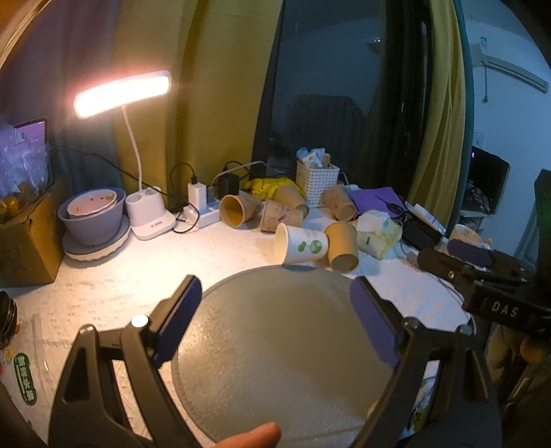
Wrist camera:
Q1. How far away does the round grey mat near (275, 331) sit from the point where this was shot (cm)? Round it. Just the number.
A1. 25

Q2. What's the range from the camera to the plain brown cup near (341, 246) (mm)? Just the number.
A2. 348

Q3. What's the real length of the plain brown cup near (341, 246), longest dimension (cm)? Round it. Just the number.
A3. 10

